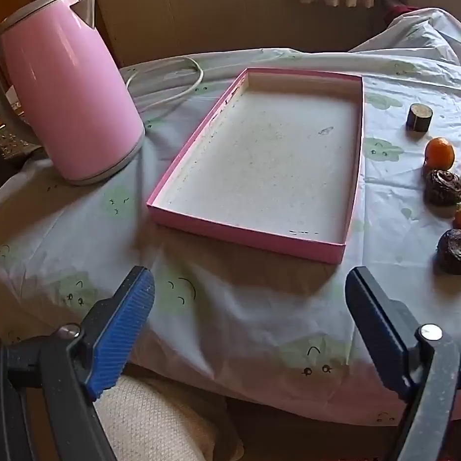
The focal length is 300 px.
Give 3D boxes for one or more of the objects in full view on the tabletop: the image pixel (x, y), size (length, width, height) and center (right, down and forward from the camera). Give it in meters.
pink shallow box: [273, 165], [0.309, 0.199, 0.035], [0.055, -0.111, 0.342] m

